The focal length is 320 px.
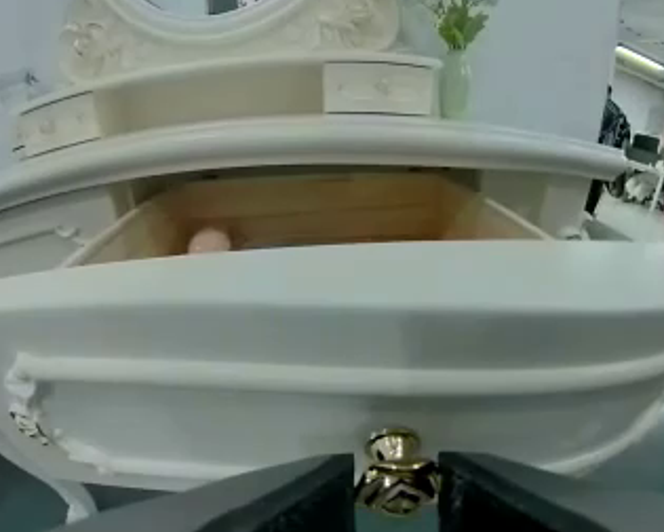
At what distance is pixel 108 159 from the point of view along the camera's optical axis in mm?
229

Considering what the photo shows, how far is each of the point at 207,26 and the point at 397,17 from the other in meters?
0.339

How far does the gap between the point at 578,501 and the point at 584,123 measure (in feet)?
3.059

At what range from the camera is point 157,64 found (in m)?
0.524

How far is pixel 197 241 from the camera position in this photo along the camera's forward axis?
311 mm

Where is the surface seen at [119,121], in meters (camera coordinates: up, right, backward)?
(0.262, -0.390, -0.518)

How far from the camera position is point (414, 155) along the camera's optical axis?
0.726ft

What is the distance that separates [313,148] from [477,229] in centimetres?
16.0

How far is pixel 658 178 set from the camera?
336.9 centimetres

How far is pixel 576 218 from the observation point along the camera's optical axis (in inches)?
10.96

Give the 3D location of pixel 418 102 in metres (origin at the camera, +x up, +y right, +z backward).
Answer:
(0.270, 0.132, -0.477)

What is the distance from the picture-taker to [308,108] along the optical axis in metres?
0.526

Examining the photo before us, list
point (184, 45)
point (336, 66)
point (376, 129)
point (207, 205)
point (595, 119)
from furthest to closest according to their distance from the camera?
1. point (595, 119)
2. point (184, 45)
3. point (336, 66)
4. point (207, 205)
5. point (376, 129)

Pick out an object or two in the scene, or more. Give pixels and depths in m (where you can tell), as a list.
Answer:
- drawer (327, 313)
- desk (264, 146): 0.227 m
- little gold knob (395, 484): 0.086 m

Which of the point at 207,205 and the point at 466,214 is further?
the point at 207,205

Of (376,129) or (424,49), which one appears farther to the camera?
(424,49)

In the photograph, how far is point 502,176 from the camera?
272mm

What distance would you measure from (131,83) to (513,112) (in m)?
0.760
